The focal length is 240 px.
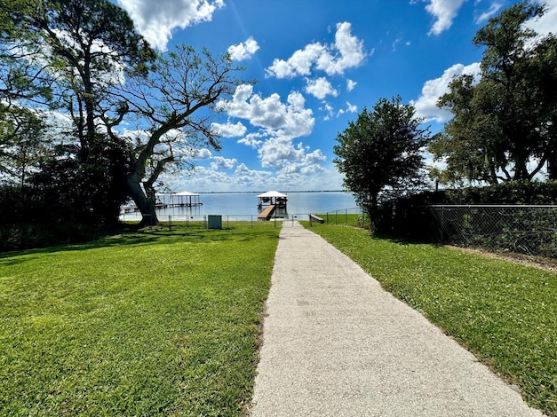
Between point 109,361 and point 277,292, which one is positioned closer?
point 109,361

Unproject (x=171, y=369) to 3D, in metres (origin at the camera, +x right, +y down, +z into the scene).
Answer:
(-1.05, 1.58, 2.35)

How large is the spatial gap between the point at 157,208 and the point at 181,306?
152 feet

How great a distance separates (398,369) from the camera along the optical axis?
2.37m

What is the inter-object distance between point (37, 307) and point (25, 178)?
14.8 metres

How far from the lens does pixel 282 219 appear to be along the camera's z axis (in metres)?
24.3

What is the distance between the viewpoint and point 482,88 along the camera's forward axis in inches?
559

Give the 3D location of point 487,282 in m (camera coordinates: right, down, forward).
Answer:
(3.99, 1.42, 4.62)

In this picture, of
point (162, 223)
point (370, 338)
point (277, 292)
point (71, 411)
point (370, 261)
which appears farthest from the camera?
point (162, 223)

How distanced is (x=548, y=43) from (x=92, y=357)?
21982mm

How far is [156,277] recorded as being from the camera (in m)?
5.46

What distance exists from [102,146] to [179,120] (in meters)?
5.63

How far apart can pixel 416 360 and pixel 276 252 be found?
237 inches

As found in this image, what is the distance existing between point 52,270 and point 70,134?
14.7 meters

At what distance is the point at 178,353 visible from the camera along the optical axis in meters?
2.60

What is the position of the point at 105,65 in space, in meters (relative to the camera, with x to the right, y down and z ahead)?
(-12.88, -10.66, 17.99)

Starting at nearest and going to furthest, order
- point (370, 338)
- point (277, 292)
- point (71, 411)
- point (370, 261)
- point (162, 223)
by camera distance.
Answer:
point (71, 411) → point (370, 338) → point (277, 292) → point (370, 261) → point (162, 223)

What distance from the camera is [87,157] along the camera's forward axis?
53.5 ft

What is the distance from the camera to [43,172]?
14.2 meters

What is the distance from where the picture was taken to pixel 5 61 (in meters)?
10.7

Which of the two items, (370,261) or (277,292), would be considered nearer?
(277,292)

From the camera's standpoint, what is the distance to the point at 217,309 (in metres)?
3.73

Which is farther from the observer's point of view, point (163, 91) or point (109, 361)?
point (163, 91)
